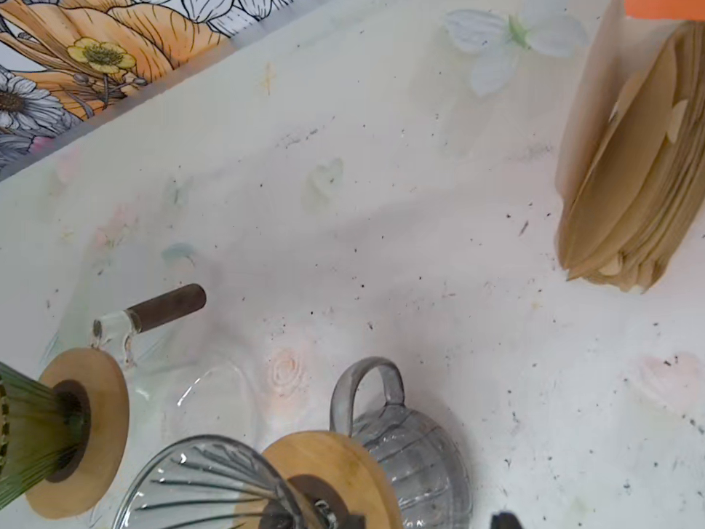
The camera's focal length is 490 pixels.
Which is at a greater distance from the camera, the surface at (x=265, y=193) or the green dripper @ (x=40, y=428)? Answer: The surface at (x=265, y=193)
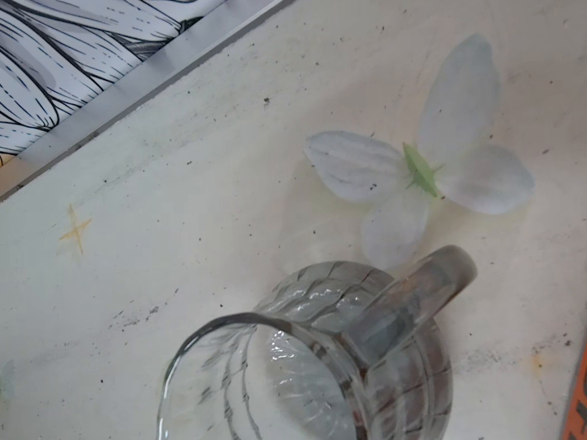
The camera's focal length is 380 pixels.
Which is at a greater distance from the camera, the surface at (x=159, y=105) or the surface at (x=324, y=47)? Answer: The surface at (x=159, y=105)
